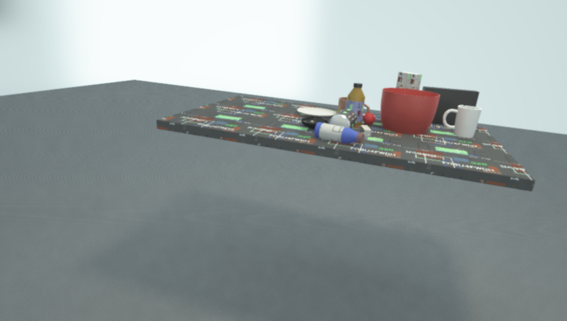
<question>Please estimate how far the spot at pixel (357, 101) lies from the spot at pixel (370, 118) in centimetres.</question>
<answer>8.4 cm</answer>
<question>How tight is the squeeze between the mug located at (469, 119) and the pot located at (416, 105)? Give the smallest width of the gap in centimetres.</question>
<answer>3.7 cm</answer>
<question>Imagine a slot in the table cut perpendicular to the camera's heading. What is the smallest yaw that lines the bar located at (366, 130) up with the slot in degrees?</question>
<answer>89 deg</answer>
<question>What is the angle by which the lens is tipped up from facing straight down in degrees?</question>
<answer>71 deg</answer>
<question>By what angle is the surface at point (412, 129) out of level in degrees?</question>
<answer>70 deg</answer>
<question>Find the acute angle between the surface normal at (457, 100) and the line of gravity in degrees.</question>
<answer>90 deg</answer>
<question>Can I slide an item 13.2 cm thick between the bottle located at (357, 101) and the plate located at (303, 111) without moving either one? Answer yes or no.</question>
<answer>no</answer>
